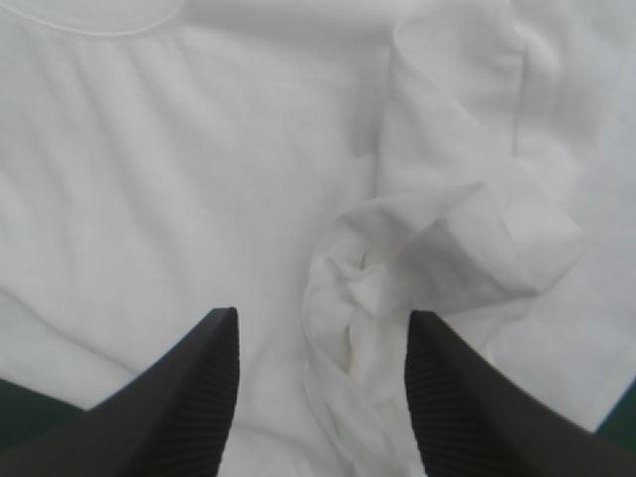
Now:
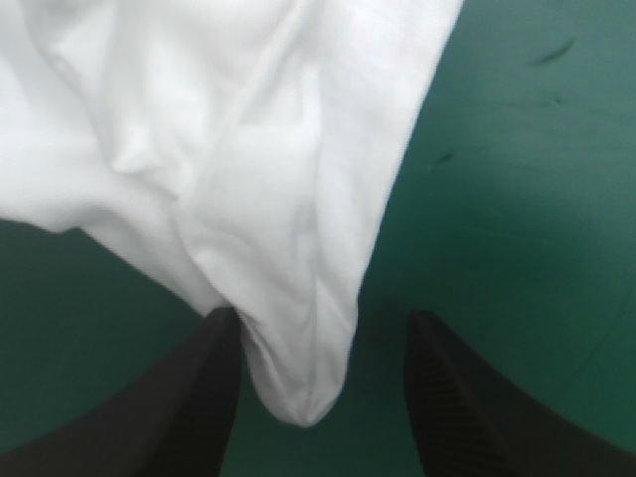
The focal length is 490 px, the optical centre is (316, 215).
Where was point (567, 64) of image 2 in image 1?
out of view
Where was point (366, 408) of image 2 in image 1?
out of view
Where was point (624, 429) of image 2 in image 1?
out of view
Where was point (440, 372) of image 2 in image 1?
on the gripper
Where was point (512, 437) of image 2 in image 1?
on the gripper
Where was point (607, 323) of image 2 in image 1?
out of view
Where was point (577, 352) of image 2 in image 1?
out of view
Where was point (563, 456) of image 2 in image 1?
on the gripper
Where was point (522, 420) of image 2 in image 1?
on the gripper
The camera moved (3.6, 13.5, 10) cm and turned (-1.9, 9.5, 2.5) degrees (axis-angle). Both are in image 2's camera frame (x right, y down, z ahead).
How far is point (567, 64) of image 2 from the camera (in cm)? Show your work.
Same point in image 1: out of view, so can't triangulate
Estimated depth ≈ 11.0 cm
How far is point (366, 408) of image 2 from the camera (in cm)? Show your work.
Same point in image 1: out of view, so can't triangulate
Estimated depth ≈ 14.0 cm
